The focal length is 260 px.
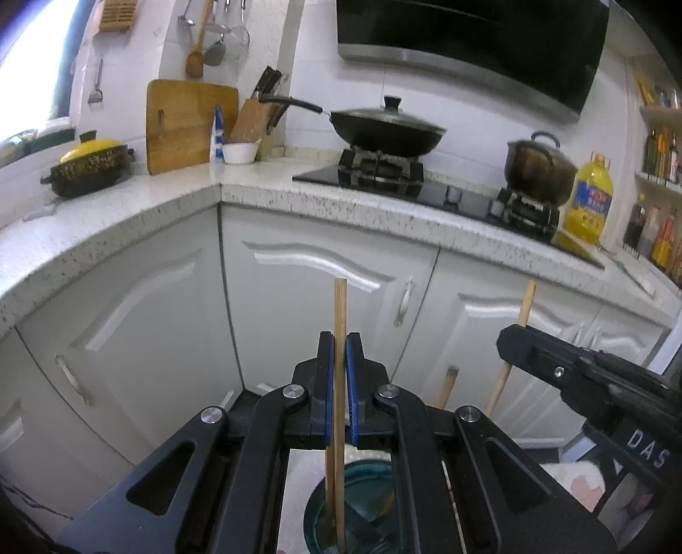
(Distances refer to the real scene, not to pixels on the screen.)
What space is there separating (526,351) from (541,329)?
0.510 m

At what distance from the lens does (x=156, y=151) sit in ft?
1.724

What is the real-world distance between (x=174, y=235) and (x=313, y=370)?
0.438 meters

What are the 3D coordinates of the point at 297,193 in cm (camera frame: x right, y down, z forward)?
(-6.8, -14.6, 43.1)

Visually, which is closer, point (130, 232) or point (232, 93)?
point (130, 232)

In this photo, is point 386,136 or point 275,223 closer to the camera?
point 275,223

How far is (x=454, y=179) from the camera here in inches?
33.06

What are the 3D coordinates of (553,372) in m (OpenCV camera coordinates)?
(0.088, 0.038, 0.075)

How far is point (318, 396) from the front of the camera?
0.078 meters

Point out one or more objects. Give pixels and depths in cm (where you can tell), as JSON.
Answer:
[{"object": "speckled countertop", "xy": [341, 200], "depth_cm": 41.9}, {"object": "cutting board", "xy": [183, 124], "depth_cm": 57.4}, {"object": "oil bottle", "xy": [588, 200]}, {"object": "yellow-lidded casserole", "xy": [90, 164]}, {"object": "pot", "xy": [539, 166], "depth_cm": 46.7}, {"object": "wok", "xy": [386, 128], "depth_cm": 52.9}]

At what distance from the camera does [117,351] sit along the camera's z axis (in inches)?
12.10

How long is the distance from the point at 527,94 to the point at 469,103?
23.2 cm

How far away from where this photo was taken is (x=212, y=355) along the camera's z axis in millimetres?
626

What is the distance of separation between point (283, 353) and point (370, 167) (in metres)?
0.548

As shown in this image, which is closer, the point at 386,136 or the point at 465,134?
the point at 386,136

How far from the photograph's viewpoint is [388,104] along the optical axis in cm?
59.8

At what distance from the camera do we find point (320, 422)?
0.227ft

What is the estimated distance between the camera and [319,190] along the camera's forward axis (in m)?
0.450
